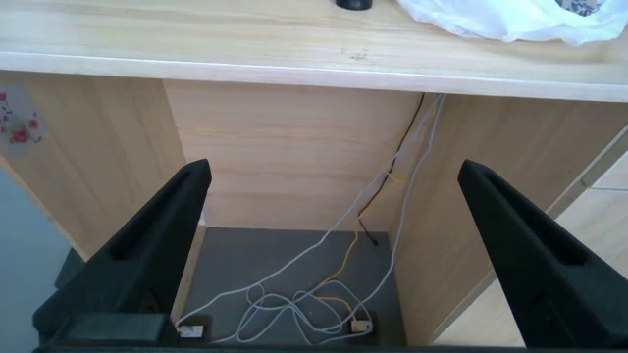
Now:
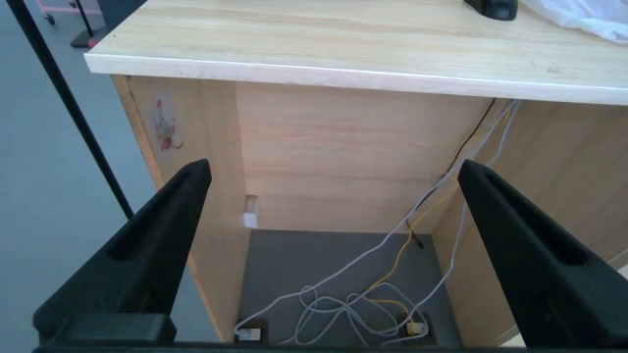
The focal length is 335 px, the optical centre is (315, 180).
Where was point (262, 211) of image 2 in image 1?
[212, 209]
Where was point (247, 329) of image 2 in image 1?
[189, 326]
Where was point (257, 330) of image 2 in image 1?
[200, 327]
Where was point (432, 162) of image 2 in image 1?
[373, 158]
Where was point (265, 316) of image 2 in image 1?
[208, 312]
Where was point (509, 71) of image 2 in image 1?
[290, 57]
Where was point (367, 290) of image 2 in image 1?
[315, 288]
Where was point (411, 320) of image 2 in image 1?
[354, 317]
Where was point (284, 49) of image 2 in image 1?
[66, 38]
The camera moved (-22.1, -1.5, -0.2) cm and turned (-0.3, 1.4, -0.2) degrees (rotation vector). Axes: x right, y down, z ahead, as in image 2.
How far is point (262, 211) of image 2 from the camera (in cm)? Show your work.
Same point in image 1: (212, 209)
Lens distortion: small
Corrected for the turn = (212, 209) rotated by (0.3, -1.4, 0.2) degrees = (203, 207)
Disparity in x = 203 - 262 = -59 px
Pixels from centre = 203 - 315 = -112 px
Depth = (focal length * move right - pixels from centre * move ahead) / disparity = (335 * (-22.1) - (-112) * (-0.2)) / (-59) = (-7403.5 - 22.4) / (-59) = -7425.9 / (-59) = 125.9 cm
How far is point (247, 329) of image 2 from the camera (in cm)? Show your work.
Same point in image 1: (189, 326)
Lens distortion: small
Corrected for the turn = (189, 326) rotated by (0.3, -1.4, 0.2) degrees = (179, 325)
Disparity in x = 179 - 247 = -68 px
Pixels from centre = 179 - 315 = -136 px
Depth = (focal length * move right - pixels from centre * move ahead) / disparity = (335 * (-22.1) - (-136) * (-0.2)) / (-68) = (-7403.5 - 27.2) / (-68) = -7430.7 / (-68) = 109.3 cm
